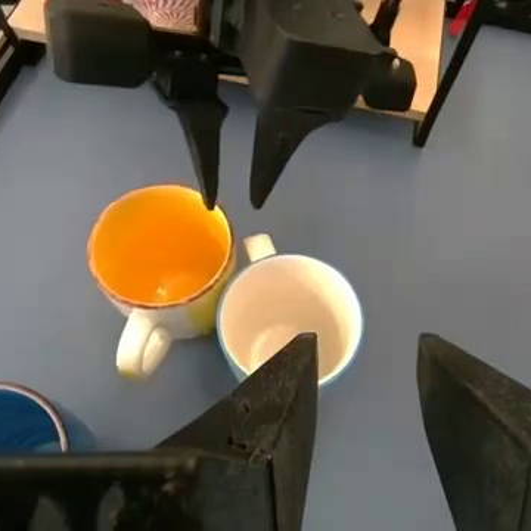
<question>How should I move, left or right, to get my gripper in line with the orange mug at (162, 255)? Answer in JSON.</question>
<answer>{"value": "left"}</answer>
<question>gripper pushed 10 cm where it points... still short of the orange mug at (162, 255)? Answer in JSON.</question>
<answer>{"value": true}</answer>
